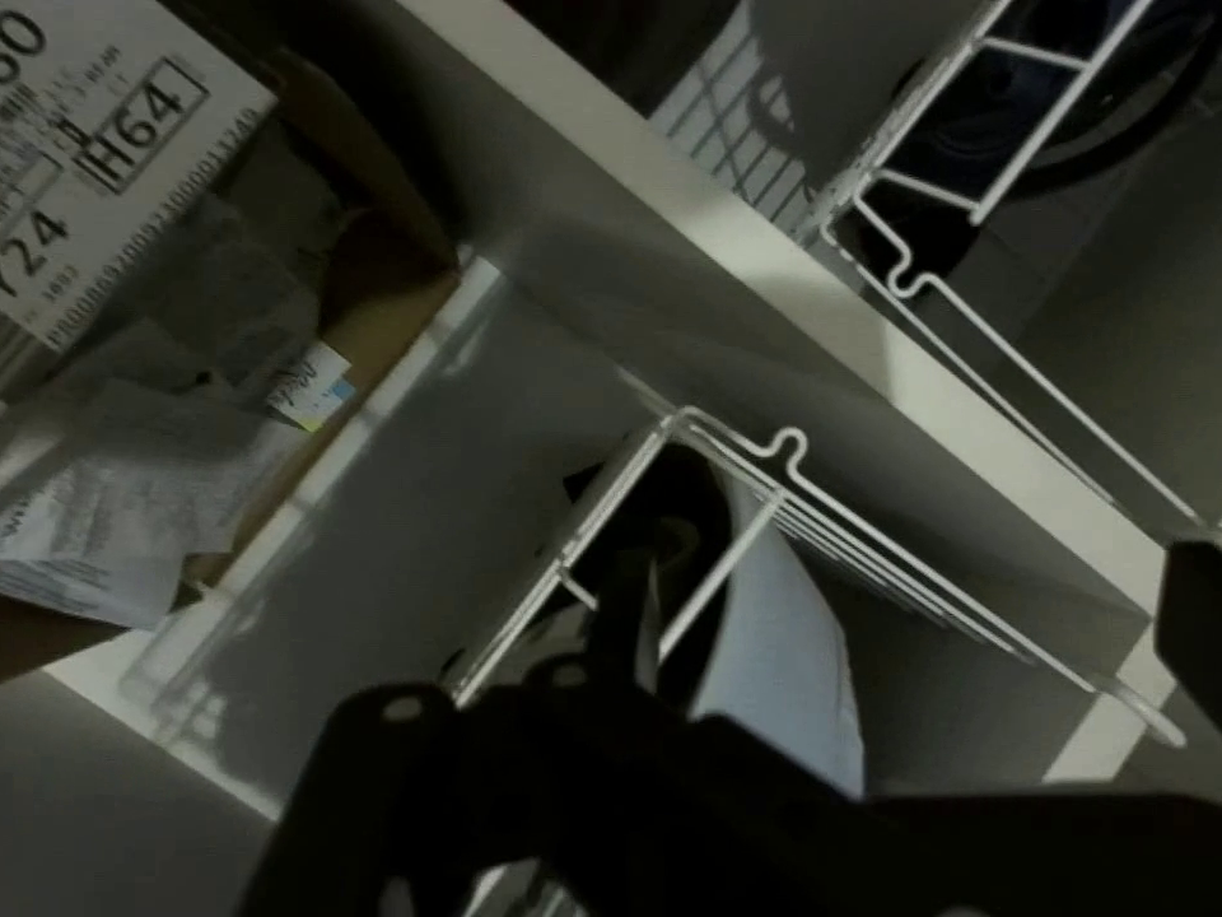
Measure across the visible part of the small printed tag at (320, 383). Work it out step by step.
Actual size ≈ 4.4 cm
Opposite edges: (289, 419), (344, 358)
Apparent size = √((344 - 289)² + (419 - 358)²) = 82 px
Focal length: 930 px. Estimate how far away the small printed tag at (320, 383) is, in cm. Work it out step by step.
Distance = focal length × actual size / apparent size = 930 × 4.4 / 82 = 49.9 cm
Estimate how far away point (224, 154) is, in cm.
22.7
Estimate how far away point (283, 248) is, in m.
0.446
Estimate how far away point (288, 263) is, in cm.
45.6
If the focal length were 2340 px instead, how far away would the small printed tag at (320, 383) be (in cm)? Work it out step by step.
Distance = focal length × actual size / apparent size = 2340 × 4.4 / 82 = 125.6 cm
